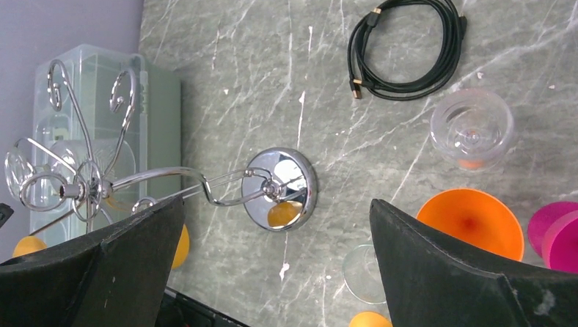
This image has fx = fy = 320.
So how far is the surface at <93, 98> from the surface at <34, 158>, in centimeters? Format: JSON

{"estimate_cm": 18.4}

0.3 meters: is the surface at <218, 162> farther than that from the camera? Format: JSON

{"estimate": true}

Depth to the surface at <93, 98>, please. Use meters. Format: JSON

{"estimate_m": 0.539}

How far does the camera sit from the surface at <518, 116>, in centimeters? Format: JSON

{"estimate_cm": 38.7}

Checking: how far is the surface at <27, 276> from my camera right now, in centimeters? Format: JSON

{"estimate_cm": 6.0}

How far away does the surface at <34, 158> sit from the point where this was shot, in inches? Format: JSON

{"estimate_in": 23.2}

